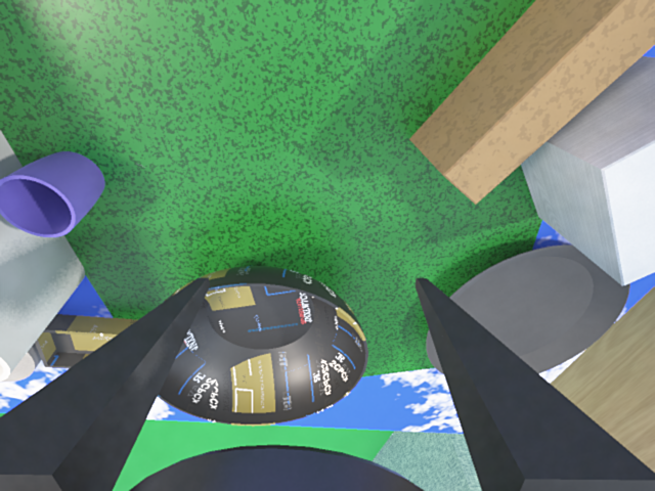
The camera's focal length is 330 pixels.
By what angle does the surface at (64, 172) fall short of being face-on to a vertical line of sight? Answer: About 88°.
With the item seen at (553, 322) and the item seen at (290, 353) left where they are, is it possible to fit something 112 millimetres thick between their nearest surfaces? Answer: No.
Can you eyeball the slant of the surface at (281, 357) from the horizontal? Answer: About 36°.
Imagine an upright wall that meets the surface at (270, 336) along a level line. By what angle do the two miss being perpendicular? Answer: About 0°.
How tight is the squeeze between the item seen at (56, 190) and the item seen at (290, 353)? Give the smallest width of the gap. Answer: About 65 millimetres.
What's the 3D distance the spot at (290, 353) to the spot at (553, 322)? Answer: About 267 millimetres.
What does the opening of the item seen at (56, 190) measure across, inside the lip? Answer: About 34 millimetres.
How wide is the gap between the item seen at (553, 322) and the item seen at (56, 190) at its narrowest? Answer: About 268 millimetres.
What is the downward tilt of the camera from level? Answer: About 54°.
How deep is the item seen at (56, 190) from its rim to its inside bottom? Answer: About 40 millimetres.
